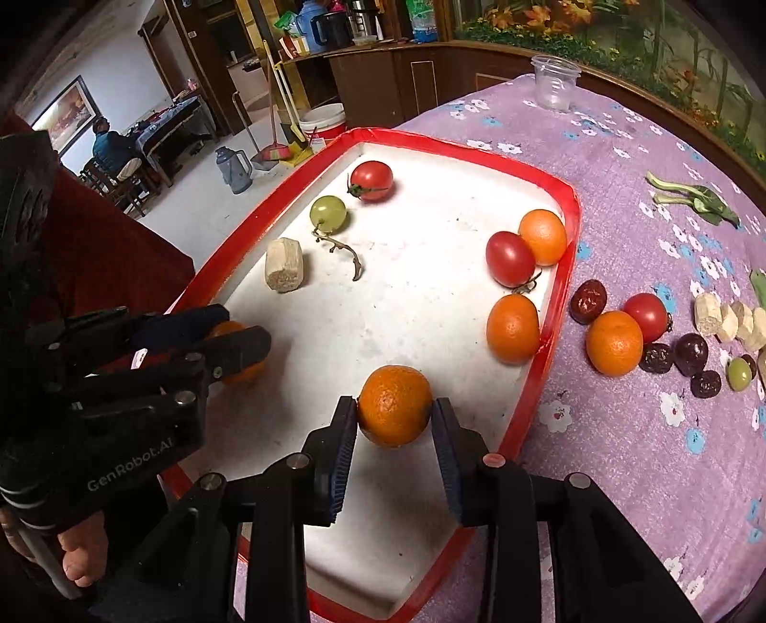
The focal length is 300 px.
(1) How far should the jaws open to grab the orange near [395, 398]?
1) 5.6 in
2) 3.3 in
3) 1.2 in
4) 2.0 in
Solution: 3)
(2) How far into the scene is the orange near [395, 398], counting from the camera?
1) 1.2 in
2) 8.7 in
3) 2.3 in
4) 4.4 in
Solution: 4)
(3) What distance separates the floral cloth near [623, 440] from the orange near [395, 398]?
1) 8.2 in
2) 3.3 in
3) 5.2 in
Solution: 3)
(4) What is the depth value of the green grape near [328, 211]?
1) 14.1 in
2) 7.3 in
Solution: 2)
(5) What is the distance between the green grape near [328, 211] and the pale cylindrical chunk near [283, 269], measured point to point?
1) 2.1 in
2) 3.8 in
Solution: 1)
